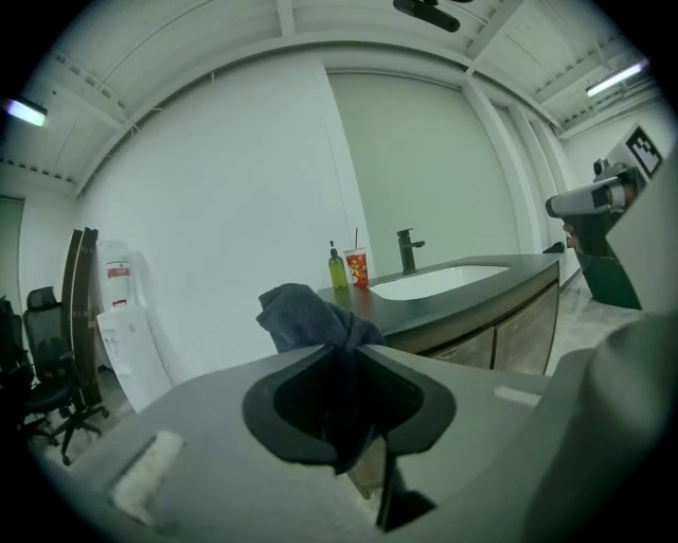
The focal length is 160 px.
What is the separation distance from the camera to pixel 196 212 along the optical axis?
683 millimetres

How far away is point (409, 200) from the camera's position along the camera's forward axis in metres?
0.908

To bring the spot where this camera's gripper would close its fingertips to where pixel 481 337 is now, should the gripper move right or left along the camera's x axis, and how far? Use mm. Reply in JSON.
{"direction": "right", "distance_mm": 272}

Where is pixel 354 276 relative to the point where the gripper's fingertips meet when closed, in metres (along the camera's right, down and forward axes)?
(0.041, -0.022, 0.463)

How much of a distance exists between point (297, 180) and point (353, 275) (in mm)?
553

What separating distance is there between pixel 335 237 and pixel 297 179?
0.353 metres

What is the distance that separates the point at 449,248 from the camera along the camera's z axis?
94.0 centimetres

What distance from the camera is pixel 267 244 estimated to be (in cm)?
72.5

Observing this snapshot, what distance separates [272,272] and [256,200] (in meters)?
0.369

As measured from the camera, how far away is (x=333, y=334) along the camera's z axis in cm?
10.8

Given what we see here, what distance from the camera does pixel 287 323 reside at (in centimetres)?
10.8

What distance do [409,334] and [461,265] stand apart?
52.4 cm

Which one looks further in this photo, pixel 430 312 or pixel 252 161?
pixel 252 161

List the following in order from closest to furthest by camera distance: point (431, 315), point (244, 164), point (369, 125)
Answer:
1. point (431, 315)
2. point (244, 164)
3. point (369, 125)

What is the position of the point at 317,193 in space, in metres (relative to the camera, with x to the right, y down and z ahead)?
(-0.115, -0.364, 0.735)

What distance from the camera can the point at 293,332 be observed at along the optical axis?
0.108m

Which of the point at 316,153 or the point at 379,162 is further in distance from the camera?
the point at 379,162

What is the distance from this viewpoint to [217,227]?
699mm

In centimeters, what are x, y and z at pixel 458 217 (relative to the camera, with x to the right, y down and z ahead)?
(82.0, -34.8, 94.0)

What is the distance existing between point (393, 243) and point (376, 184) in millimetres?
377

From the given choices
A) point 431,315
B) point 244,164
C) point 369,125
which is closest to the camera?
point 431,315

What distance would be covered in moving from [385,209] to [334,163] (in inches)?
15.26

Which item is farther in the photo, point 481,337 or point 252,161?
point 252,161

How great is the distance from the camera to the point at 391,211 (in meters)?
0.901

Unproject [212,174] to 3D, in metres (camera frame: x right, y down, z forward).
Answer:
(-0.728, -0.530, 0.680)

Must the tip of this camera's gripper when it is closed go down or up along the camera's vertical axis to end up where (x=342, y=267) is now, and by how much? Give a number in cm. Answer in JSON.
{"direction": "up", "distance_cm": 5.3}

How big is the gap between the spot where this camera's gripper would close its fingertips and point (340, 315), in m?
0.020
